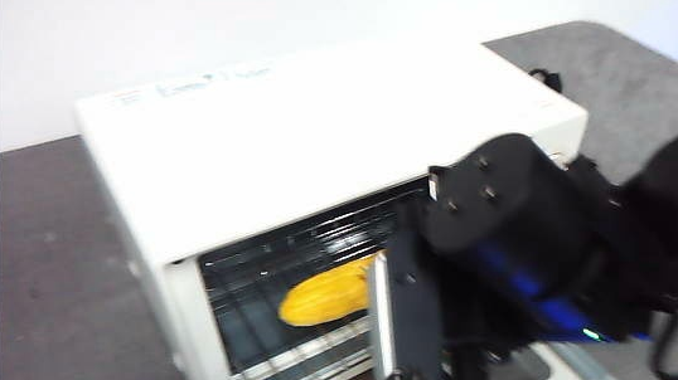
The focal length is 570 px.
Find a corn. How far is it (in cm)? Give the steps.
Location: (324, 297)
Opposite edges: (321, 272), (339, 319)
Apparent size = √((339 - 321)² + (319 - 272)²) = 50 px
Real size ≈ 3.9 cm
Distance from the camera = focal length × real size / apparent size = 570 × 3.9 / 50 = 44.5 cm
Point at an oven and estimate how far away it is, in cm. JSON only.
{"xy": [310, 121], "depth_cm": 43.3}
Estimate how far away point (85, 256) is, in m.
0.600
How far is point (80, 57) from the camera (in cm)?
69.1
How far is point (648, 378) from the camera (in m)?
0.535
